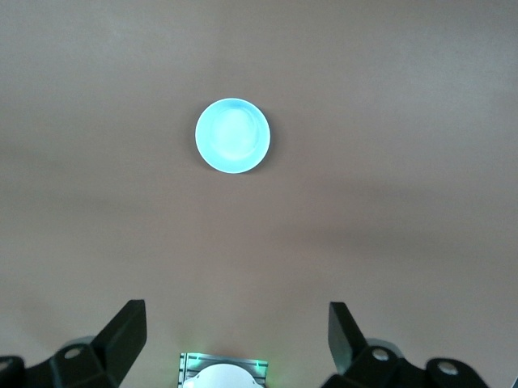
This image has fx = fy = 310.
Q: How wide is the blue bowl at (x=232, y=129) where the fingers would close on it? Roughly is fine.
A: about 0.12 meters
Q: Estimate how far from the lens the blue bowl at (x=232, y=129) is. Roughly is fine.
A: about 0.54 meters
